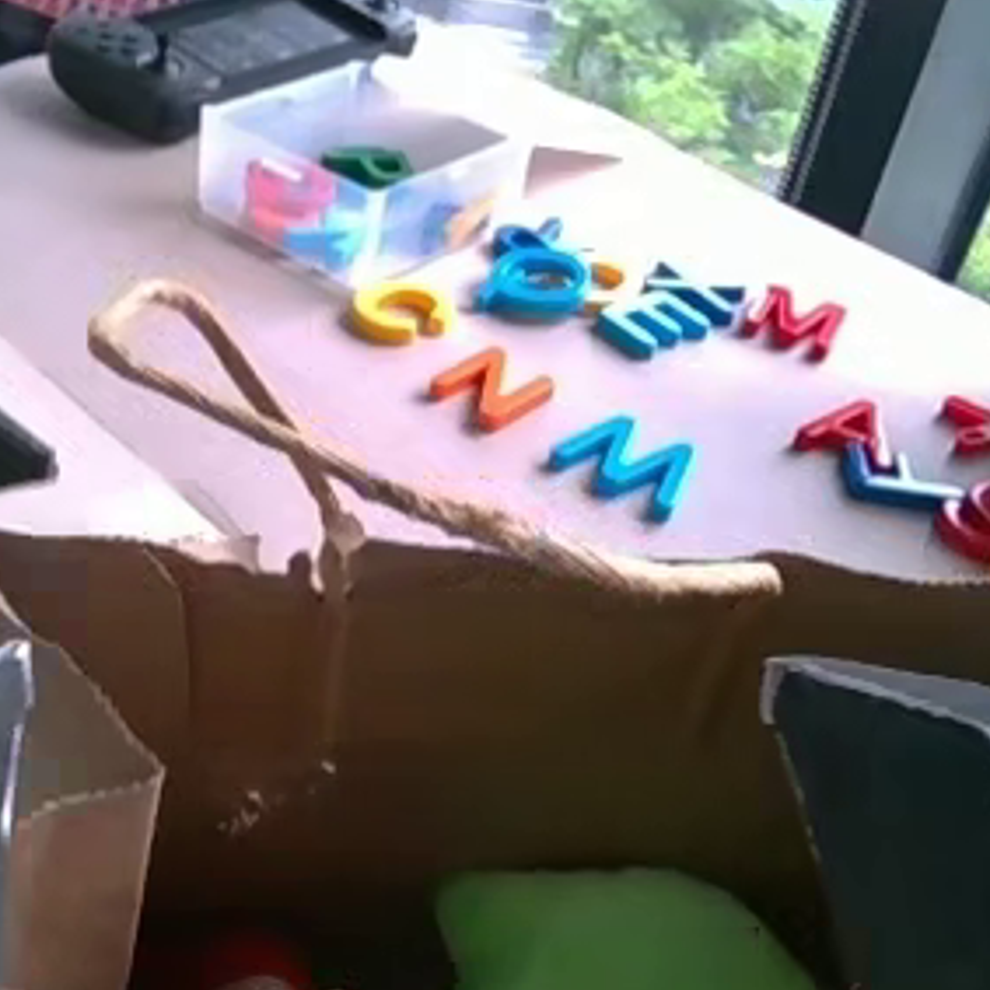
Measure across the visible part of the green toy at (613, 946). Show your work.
Physical size ≈ 8.2 cm
Edges: (436, 912), (817, 985)
Size in the image = √((817 - 436)² + (985 - 912)²) = 388 px
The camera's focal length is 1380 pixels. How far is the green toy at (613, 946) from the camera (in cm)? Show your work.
Depth = focal length × physical size / size in the image = 1380 × 8.2 / 388 = 29.2 cm
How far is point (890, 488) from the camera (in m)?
0.531
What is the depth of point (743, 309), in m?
0.649
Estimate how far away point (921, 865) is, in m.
0.086
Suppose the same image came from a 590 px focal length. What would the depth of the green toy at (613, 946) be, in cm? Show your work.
Depth = focal length × physical size / size in the image = 590 × 8.2 / 388 = 12.5 cm
